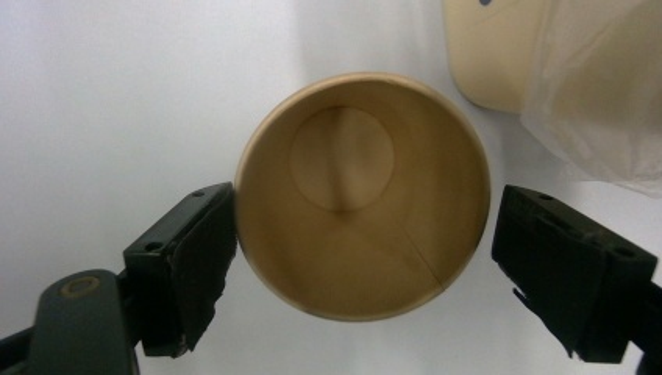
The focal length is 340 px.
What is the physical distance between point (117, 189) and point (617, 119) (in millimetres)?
202

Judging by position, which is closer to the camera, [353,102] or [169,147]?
[353,102]

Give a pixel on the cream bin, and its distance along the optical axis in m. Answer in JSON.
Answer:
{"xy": [500, 53], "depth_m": 0.112}

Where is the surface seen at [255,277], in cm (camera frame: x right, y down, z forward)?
(-4.2, 5.1, 19.2)

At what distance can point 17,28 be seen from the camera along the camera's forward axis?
0.156 meters

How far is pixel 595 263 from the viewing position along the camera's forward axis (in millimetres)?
62

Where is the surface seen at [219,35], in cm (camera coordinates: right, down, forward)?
(-5.2, -7.1, 15.8)

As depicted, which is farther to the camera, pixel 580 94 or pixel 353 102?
pixel 353 102

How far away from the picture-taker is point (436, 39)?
0.527ft

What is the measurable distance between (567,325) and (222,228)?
0.255ft

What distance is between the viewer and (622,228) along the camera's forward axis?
7.41 inches

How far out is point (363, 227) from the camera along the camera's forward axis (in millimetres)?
150

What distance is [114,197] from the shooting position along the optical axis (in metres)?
0.177

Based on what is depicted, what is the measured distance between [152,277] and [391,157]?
129 millimetres

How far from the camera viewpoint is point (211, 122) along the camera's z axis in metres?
0.169

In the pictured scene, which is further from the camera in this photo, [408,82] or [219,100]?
[219,100]

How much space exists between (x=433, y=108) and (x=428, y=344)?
172 millimetres

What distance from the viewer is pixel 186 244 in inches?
2.59
